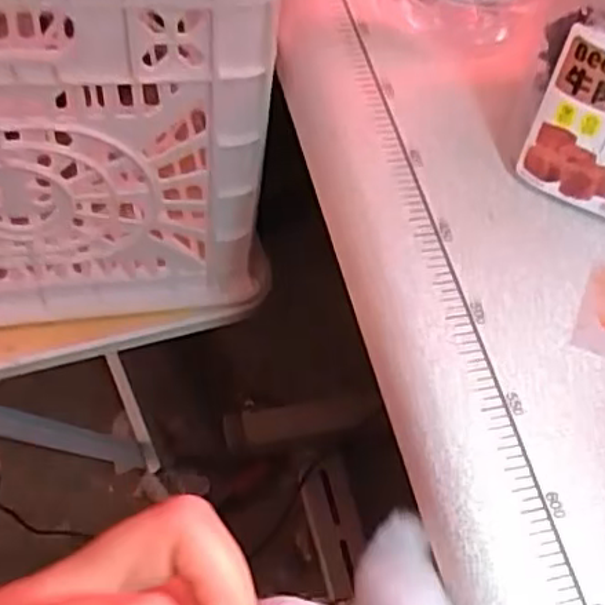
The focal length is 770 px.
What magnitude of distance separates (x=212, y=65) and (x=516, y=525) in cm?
30.2

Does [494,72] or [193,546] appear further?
[494,72]

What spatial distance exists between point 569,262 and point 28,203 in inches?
13.25

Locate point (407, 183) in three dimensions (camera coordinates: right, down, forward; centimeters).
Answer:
(5.5, -5.7, 41.1)

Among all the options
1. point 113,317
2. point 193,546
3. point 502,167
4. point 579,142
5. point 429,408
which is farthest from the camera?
point 113,317

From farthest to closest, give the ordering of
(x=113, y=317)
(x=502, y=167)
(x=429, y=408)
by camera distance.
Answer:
(x=113, y=317), (x=502, y=167), (x=429, y=408)

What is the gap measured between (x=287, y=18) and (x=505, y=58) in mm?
125

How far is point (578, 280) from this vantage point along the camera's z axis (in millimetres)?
381

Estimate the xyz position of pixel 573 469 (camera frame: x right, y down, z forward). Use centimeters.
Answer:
(11.8, 7.2, 31.9)

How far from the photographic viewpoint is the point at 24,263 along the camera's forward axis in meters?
0.57

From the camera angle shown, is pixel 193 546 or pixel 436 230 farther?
pixel 436 230

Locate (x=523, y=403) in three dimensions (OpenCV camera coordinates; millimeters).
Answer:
(100, 46, 340)

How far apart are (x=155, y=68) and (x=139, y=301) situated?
0.21 meters

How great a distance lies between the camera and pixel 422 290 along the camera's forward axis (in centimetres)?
37.4

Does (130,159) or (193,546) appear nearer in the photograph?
(193,546)

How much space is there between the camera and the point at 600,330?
0.36 meters

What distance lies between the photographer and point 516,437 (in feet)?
1.07

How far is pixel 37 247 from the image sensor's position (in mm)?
557

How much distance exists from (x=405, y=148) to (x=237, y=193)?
158 millimetres

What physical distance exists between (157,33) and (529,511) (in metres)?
0.31

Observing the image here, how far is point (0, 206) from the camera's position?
0.52 m

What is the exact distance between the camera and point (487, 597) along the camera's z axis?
0.29 metres

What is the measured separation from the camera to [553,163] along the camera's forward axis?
15.60 inches
